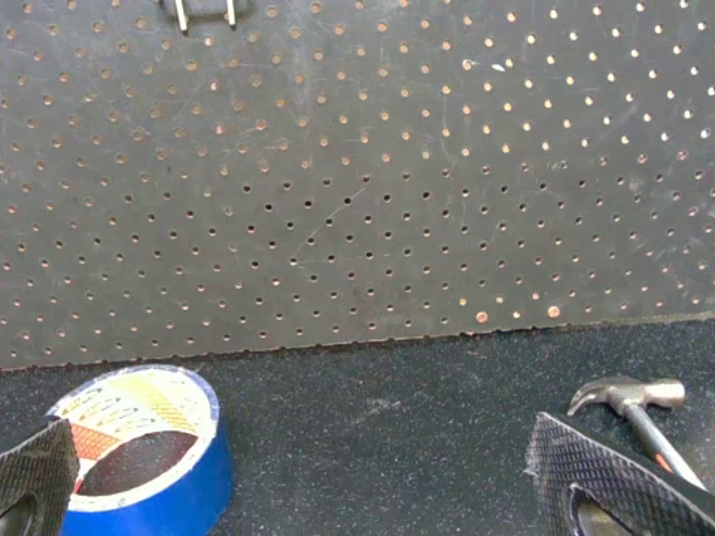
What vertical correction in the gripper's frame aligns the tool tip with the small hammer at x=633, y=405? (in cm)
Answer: Down 12.1 cm
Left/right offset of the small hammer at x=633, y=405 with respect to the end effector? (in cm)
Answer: Right 18.3 cm
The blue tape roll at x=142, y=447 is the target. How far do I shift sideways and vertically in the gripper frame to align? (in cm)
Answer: Left 9.8 cm and down 15.3 cm
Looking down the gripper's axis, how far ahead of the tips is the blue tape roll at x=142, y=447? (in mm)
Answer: 129 mm
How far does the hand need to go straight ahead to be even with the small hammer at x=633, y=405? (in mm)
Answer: 134 mm
